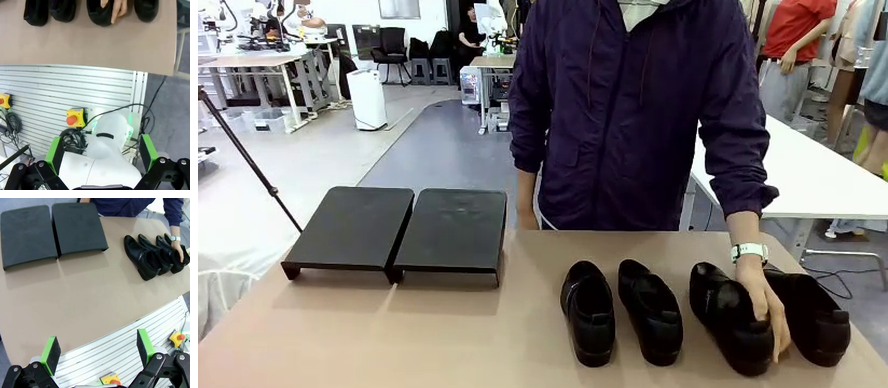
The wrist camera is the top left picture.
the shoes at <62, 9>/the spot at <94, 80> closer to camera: The shoes at <62, 9>
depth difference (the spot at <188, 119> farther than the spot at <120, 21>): 0.833 m
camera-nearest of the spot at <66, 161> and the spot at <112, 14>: The spot at <66, 161>
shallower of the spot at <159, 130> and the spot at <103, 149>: The spot at <103, 149>
